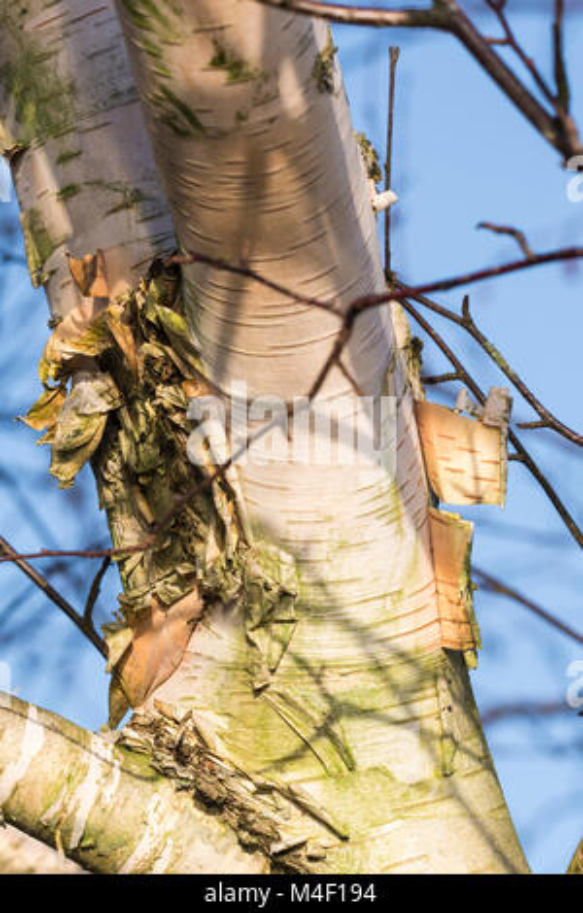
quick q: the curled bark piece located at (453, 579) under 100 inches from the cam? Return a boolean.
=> true
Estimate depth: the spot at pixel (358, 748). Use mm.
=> about 1088 millimetres
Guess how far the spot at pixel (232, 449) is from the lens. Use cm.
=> about 108.4 centimetres
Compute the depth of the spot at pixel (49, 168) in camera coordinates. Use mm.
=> about 1198 millimetres
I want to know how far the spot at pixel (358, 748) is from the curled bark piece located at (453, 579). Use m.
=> about 0.143 metres
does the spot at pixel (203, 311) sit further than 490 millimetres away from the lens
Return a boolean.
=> true
